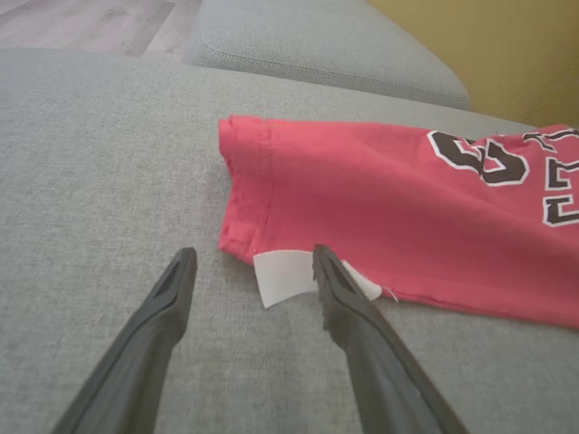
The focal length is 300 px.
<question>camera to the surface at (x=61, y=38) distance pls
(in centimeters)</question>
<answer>About 114.9 centimeters.</answer>
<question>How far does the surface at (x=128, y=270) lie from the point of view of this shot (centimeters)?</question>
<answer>About 12.5 centimeters.</answer>
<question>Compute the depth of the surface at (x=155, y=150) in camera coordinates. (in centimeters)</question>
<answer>About 18.3 centimeters.</answer>
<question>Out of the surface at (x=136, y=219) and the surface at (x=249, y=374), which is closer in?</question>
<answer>The surface at (x=249, y=374).</answer>
